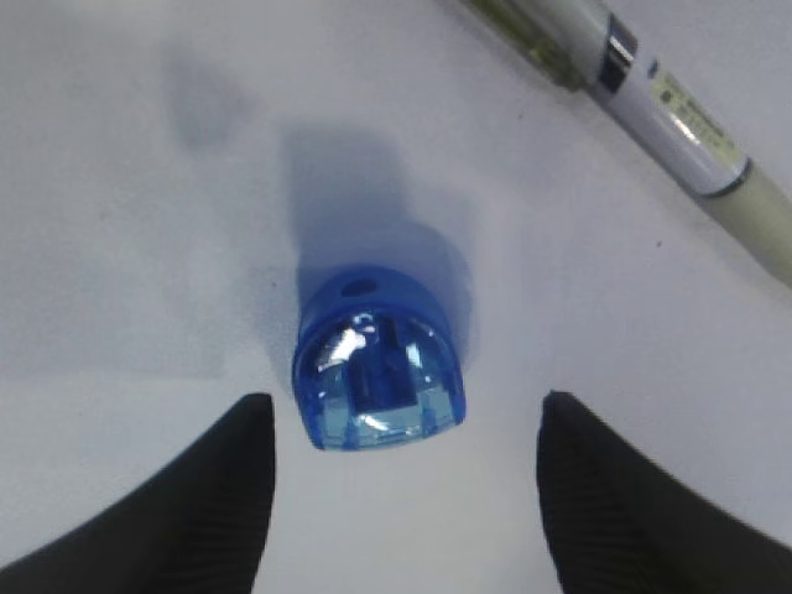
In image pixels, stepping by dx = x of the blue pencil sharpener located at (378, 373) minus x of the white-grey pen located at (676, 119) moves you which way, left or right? left
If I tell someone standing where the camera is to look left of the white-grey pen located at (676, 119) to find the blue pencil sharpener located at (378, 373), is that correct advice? yes
